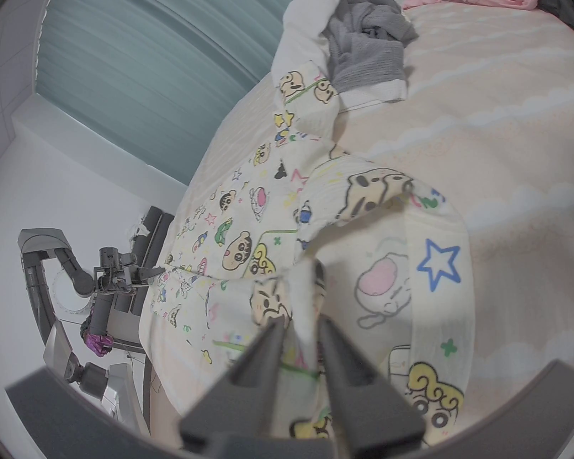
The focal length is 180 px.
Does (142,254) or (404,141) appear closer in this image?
(404,141)

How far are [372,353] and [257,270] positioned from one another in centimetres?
11.4

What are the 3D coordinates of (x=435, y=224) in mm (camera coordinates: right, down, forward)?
(83, -2, 85)

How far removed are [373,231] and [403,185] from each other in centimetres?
4.2

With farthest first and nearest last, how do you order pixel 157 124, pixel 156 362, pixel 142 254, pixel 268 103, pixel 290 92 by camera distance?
pixel 142 254, pixel 157 124, pixel 268 103, pixel 156 362, pixel 290 92

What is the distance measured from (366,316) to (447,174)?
105mm

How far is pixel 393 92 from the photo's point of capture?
5.60 inches

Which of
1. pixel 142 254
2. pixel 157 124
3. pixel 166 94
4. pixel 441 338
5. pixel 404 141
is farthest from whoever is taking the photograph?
pixel 142 254

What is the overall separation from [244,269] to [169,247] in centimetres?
53.3

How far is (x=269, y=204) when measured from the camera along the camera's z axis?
0.706 feet

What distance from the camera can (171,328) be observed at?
302 millimetres

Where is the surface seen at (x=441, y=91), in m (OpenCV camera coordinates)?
(0.141, -0.125, 0.108)

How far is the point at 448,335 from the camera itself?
6.2cm

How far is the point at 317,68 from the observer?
0.619ft

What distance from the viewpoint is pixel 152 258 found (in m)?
1.727

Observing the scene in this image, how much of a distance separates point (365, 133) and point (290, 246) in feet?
0.432

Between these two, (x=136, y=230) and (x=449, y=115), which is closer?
(x=449, y=115)

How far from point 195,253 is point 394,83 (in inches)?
15.76

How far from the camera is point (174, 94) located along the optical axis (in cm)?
119.2

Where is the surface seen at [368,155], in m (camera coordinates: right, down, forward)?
(0.071, -0.065, 0.146)

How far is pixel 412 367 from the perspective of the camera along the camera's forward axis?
68mm

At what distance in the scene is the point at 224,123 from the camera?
1.007 meters

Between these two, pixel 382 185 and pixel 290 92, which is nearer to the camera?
pixel 382 185
